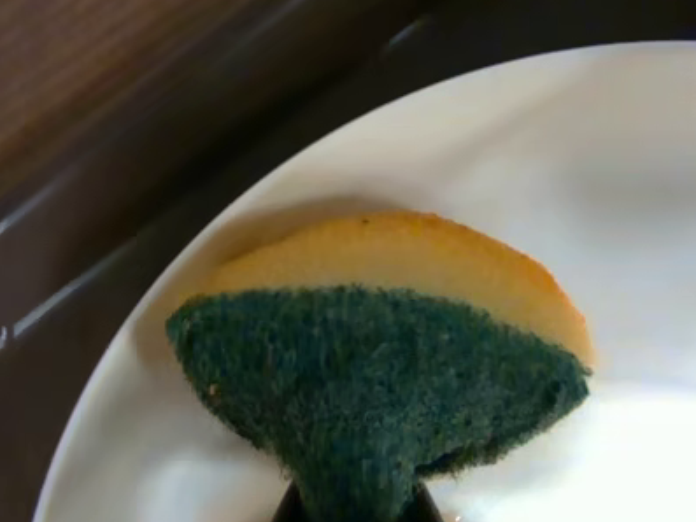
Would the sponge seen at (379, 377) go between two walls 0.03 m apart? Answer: No
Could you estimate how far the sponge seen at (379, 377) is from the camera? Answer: About 7.1 cm from the camera.
